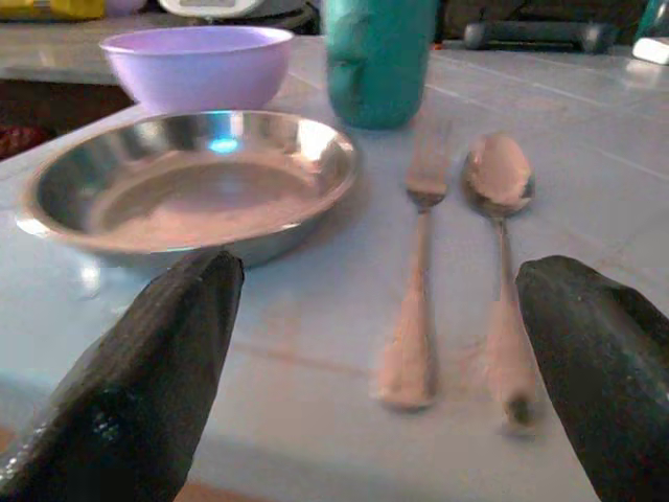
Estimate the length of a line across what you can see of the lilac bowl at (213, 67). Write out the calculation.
Real size ~ 12.3 cm
Edges: (115, 73), (287, 64)
Size in pixels = sqrt((287 - 115)**2 + (73 - 64)**2) = 172 px
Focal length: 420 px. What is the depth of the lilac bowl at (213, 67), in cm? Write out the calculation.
Depth = focal length * real size / size in pixels = 420 * 12.3 / 172 = 30.0 cm
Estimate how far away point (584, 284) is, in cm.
7.8
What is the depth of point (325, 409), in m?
0.123
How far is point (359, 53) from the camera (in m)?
0.279
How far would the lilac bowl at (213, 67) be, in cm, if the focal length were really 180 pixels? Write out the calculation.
Depth = focal length * real size / size in pixels = 180 * 12.3 / 172 = 12.9 cm
